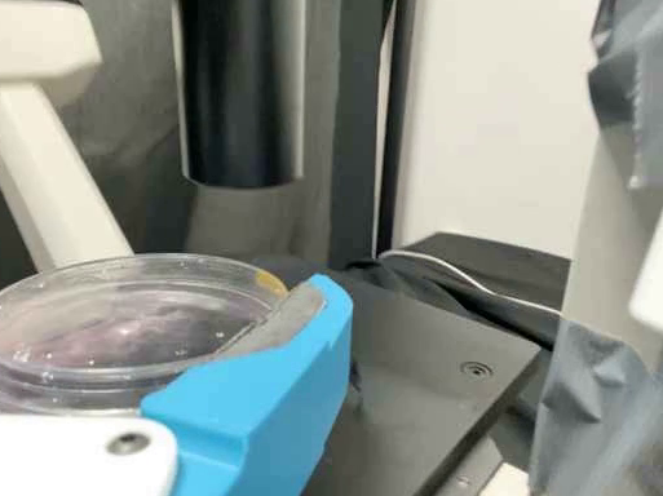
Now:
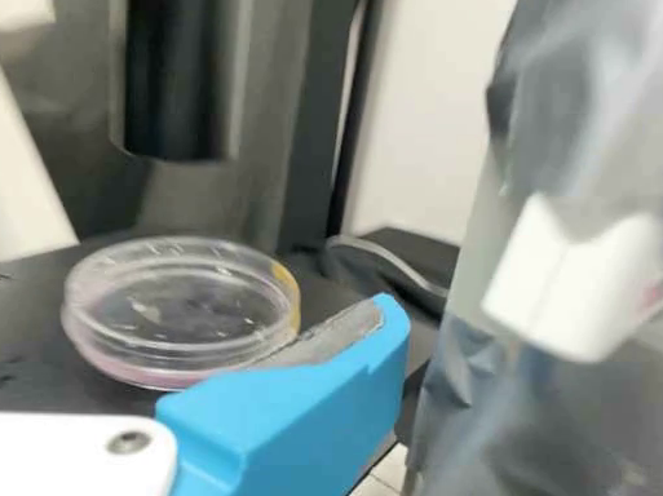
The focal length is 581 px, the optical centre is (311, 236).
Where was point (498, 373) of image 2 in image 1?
[633, 382]
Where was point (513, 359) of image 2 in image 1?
[653, 365]
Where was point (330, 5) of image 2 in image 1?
[360, 21]
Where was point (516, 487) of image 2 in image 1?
out of view
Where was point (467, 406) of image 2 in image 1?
[595, 420]
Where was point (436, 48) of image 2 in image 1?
[471, 51]
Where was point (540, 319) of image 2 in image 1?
out of view
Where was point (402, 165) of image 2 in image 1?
[447, 173]
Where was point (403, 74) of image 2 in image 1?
[440, 81]
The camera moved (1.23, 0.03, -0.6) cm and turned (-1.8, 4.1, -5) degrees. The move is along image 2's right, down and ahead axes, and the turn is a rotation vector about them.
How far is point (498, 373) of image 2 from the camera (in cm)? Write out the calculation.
In image 1: (633, 382)
Lens distortion: small
Without the rotation = (633, 382) rotated by (1.8, -4.1, 5) degrees = (566, 383)
Parallax in x = 566 - 498 = 68 px
Pixels from centre = 566 - 311 = 255 px
Depth = (focal length * move right - pixels from centre * move ahead) / parallax = (581 * 1.23 - 255 * (-0.6)) / 68 = (714.63 - (-153)) / 68 = 867.63 / 68 = 12.8 cm
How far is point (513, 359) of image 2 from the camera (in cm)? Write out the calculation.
In image 1: (653, 365)
Lens distortion: small
Without the rotation = (653, 365) rotated by (1.8, -4.1, 5) degrees = (586, 368)
Parallax in x = 586 - 513 = 73 px
Pixels from centre = 586 - 311 = 275 px
Depth = (focal length * move right - pixels from centre * move ahead) / parallax = (581 * 1.23 - 275 * (-0.6)) / 73 = (714.63 - (-165)) / 73 = 879.63 / 73 = 12.0 cm
